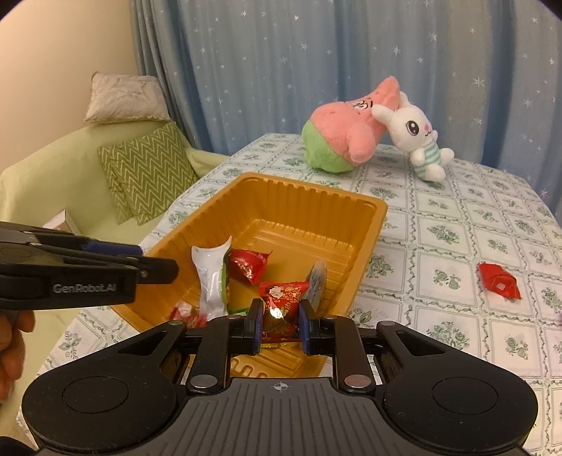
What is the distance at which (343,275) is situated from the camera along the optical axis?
0.296 meters

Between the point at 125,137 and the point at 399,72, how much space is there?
1.132 metres

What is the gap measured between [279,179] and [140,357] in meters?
0.323

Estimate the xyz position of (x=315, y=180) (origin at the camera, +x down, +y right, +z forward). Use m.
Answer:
(-0.115, 0.065, 0.475)

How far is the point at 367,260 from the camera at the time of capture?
0.763 ft

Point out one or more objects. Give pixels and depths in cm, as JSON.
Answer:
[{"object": "red candy", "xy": [281, 305], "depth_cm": 13.8}]

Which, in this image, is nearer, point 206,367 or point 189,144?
point 206,367

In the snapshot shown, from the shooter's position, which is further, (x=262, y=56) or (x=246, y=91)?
(x=246, y=91)

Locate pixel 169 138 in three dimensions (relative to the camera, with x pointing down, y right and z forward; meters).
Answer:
(-0.482, -0.510, 1.070)

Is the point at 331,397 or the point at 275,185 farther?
the point at 275,185

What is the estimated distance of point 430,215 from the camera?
14.64 inches

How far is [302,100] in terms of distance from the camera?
0.819 meters

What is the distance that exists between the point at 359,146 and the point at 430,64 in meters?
0.472

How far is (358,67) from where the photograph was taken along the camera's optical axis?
68.3 cm

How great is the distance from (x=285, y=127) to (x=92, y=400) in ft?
3.302

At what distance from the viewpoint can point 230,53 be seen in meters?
0.873

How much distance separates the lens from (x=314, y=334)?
0.096 m

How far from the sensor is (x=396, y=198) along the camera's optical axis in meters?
0.412
